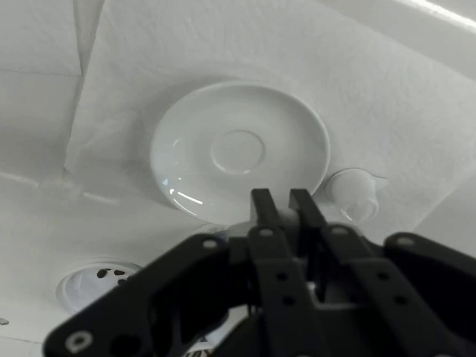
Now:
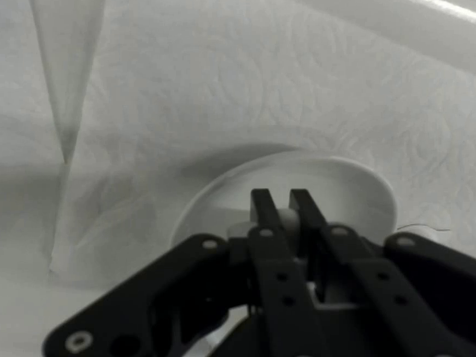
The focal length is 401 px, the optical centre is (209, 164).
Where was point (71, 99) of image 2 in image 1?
[89, 24]
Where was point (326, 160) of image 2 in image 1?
[271, 93]
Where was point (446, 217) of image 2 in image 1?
[380, 164]
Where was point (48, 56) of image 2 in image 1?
out of view
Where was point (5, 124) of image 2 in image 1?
[44, 39]
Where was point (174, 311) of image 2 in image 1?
on the gripper
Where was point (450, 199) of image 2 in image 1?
[381, 146]
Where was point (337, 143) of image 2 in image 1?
[283, 83]
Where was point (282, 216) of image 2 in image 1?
on the gripper
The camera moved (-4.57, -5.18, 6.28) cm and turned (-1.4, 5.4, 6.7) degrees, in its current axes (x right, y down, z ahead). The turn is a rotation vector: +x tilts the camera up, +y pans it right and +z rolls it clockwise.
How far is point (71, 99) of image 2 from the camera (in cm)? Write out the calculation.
Match in image 1: (89, 24)
Lens distortion: small
With the camera's turn undone = (89, 24) rotated by (1.4, -5.4, -6.7) degrees = (28, 26)
Shift in y = 26 - 99 = -73 px
Pixels from centre = 26 - 164 = -138 px
Depth = (focal length * move down - pixels from centre * move ahead) / shift = (401 * (-5.18) - (-138) * 6.28) / (-73) = (-2077.18 - (-866.64)) / (-73) = -1210.54 / (-73) = 16.6 cm
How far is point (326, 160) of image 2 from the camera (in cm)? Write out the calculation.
Match in image 1: (271, 93)
Lens distortion: small
With the camera's turn undone = (271, 93) rotated by (1.4, -5.4, -6.7) degrees = (224, 79)
Shift in x = 224 - 326 = -102 px
Pixels from centre = 224 - 209 = 15 px
Depth = (focal length * move right - pixels from centre * move ahead) / shift = (401 * (-4.57) - 15 * 6.28) / (-102) = (-1832.57 - 94.2) / (-102) = -1926.77 / (-102) = 18.9 cm
